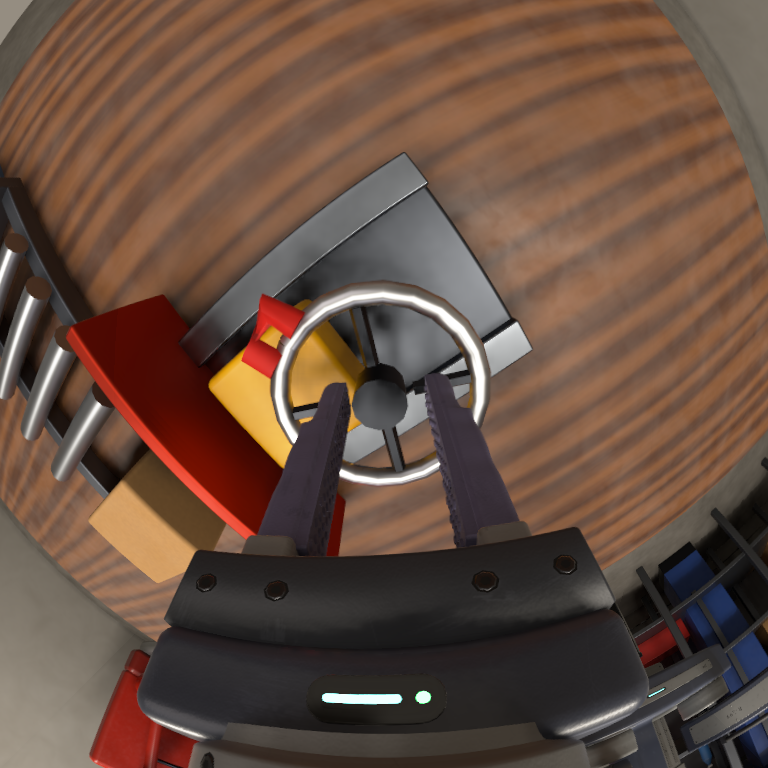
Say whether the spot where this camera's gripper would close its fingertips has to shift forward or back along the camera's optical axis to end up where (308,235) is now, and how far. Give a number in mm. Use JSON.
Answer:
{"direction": "forward", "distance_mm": 55}

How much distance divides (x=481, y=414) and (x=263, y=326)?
121 millimetres

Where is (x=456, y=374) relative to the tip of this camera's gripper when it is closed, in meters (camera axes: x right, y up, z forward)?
(0.036, 0.010, 0.006)

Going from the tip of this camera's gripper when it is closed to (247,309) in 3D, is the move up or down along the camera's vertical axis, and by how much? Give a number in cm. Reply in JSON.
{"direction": "up", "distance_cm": 6.1}

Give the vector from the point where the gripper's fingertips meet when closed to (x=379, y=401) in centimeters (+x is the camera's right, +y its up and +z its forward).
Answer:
(-0.4, -0.4, 0.0)

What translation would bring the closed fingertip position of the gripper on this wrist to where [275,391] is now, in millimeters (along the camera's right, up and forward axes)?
(-58, 1, 5)

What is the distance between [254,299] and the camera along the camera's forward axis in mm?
240

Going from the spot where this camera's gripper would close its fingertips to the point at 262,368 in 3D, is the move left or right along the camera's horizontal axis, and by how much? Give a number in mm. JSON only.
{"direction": "left", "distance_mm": 62}

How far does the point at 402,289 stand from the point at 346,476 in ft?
0.358

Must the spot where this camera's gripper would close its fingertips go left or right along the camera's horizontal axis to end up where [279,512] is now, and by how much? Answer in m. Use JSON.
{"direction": "left", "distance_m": 0.030}

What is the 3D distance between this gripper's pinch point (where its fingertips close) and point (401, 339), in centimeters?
10.5

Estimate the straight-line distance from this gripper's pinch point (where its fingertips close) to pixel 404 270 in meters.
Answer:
0.118

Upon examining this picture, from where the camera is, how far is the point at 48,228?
0.231m

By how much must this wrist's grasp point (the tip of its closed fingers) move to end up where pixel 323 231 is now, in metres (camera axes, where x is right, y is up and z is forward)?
(-0.044, 0.112, 0.054)

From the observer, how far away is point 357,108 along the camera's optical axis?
0.214 m

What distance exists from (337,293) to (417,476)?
0.364 ft

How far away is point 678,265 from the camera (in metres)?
0.253

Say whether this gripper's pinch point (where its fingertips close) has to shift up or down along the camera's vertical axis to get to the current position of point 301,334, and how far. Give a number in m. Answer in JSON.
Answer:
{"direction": "up", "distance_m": 0.029}

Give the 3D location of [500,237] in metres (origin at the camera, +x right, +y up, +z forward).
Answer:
(0.096, 0.121, 0.255)

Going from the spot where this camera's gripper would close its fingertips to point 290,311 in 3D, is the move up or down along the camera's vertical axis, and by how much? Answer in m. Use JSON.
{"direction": "up", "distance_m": 0.039}
